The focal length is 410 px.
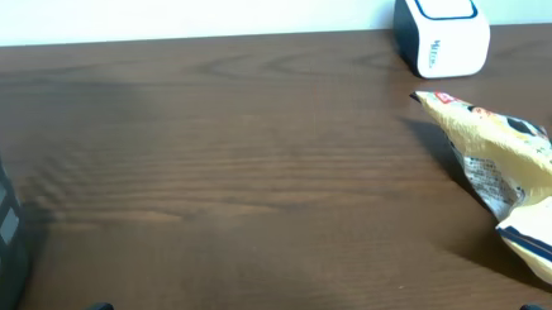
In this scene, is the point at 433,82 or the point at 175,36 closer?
the point at 433,82

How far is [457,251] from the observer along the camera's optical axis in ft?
0.920

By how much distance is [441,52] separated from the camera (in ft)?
1.506

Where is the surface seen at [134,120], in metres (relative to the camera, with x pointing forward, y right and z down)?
(0.427, -0.140, -0.033)

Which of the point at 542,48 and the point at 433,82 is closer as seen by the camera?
the point at 433,82

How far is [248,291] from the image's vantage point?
0.265m

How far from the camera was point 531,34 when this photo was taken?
578mm

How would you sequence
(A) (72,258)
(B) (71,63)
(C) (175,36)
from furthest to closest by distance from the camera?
1. (C) (175,36)
2. (B) (71,63)
3. (A) (72,258)

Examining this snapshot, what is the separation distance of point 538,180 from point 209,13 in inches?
18.14

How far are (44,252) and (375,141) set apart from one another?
28.4cm

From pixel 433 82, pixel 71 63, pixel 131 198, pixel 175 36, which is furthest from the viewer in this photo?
pixel 175 36

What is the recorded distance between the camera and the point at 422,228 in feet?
0.983

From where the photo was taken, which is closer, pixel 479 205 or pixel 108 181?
pixel 479 205

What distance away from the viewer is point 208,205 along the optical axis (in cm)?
32.8

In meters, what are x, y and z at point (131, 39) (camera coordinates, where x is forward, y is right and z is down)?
(0.585, -0.194, -0.155)

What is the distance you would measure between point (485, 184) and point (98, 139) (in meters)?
0.345

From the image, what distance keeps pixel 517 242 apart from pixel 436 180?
115mm

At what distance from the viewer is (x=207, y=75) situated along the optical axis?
0.499 meters

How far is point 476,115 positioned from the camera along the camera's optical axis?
0.304m

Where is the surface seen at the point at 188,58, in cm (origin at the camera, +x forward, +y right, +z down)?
(53.6, -10.9, -12.0)

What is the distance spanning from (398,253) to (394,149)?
0.121 m

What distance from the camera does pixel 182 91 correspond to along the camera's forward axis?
0.471 m

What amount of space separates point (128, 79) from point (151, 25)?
115mm
